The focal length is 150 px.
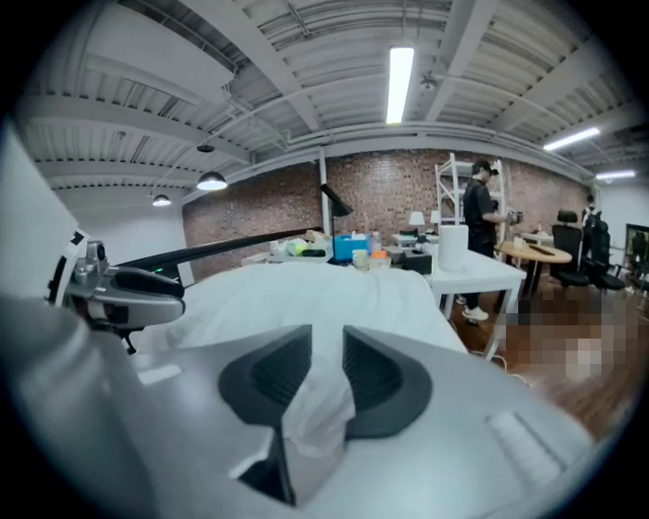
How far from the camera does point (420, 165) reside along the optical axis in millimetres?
2292

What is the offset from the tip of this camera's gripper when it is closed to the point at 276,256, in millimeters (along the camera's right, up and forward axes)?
(-288, 28, 763)

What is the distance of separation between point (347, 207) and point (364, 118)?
8.368 feet

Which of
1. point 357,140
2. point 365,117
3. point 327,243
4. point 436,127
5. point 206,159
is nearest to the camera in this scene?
point 327,243

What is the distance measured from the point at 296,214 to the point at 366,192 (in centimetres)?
149.1

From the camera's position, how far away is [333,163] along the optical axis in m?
2.739

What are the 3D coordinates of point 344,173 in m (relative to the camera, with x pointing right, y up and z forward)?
(0.336, 1.507, 2.716)

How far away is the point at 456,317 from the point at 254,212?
13.722ft

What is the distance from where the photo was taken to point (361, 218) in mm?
2776

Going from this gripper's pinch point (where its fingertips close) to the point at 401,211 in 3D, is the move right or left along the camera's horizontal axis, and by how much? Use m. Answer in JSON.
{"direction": "right", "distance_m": 1.349}

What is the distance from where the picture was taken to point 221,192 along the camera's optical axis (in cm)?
366.2

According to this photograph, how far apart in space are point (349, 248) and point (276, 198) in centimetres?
277.4

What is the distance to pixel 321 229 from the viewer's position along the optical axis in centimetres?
303.8

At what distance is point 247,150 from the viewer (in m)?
2.968

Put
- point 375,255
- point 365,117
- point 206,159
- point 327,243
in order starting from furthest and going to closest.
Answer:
point 206,159
point 365,117
point 327,243
point 375,255

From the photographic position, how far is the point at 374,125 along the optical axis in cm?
193.1

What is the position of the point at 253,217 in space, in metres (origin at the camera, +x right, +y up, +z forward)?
(-1.805, 0.867, 3.485)

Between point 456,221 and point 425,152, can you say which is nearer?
point 456,221

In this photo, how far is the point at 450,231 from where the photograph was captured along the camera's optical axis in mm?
649

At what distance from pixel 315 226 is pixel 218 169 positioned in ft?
11.473

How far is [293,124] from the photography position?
2279 mm

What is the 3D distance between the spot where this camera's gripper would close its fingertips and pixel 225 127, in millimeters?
2681

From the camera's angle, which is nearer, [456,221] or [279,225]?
[456,221]

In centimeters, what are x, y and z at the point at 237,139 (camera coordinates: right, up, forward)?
(-182.1, 232.8, 244.1)

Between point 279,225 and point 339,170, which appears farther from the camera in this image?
point 279,225

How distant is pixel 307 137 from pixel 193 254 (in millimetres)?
2551
